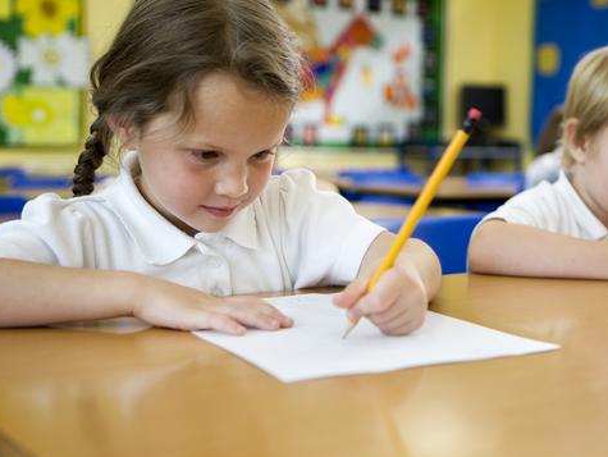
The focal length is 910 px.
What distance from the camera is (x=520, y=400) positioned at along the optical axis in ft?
1.92

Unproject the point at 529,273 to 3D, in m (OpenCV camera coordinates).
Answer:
(0.31, 0.06, 1.22)

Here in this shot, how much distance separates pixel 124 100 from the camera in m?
1.07

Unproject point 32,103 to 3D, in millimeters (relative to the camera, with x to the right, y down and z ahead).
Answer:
(-1752, -811, 5960)

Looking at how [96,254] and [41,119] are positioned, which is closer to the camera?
[96,254]

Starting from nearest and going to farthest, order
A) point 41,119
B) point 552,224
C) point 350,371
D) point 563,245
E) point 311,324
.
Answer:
point 350,371
point 311,324
point 563,245
point 552,224
point 41,119

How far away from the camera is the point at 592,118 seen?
1541 mm

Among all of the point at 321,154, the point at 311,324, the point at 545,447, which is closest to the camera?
the point at 545,447

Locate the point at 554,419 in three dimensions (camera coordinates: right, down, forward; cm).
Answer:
(15, 12, 54)

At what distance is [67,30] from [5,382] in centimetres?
575

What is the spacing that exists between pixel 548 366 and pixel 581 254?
0.57m

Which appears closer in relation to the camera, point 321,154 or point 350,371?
point 350,371

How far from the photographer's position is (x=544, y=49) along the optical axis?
760cm

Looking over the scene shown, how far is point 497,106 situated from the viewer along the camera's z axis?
792 cm

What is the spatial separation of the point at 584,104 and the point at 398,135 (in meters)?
6.07

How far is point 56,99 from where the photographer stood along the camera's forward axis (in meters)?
6.02

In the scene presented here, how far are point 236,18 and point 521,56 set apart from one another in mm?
7193

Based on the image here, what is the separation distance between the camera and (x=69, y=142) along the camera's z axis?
6150 millimetres

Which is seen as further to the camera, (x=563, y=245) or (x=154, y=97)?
(x=563, y=245)

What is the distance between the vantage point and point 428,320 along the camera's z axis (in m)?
0.86

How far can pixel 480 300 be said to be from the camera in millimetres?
1003

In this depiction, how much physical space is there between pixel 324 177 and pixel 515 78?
13.5 ft

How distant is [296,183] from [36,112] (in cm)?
507
